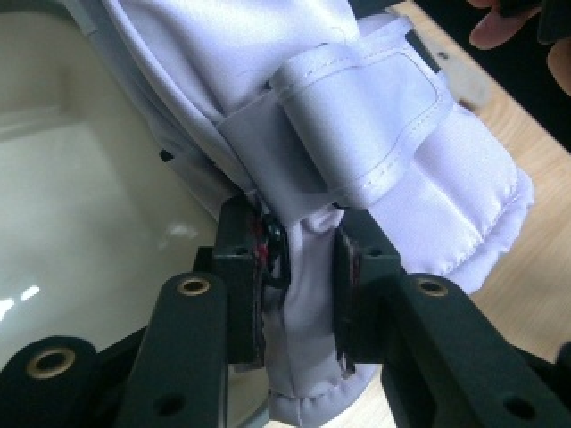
[request] As seen in the photo, which lies farther from the camera: the spot at (79, 152) or the spot at (355, 225)?
[reply] the spot at (79, 152)
[request] Tell me: the spot at (152, 263) or the spot at (182, 412), which is nearer the camera?
[reply] the spot at (182, 412)
[request] Checking: how far is the spot at (239, 222) from my camera right now?
[reply] 89 mm
[request] The spot at (79, 152) from the spot at (182, 412), distance?
[reply] 274 mm
[request] How far is the spot at (100, 172) to the spot at (13, 230)?
[reply] 70 mm
[request] quick check: the spot at (100, 172) or the spot at (13, 230) closer to cam?
[reply] the spot at (13, 230)
[request] Next, the distance between the spot at (152, 263) and the spot at (239, 222).
[reply] 186 mm
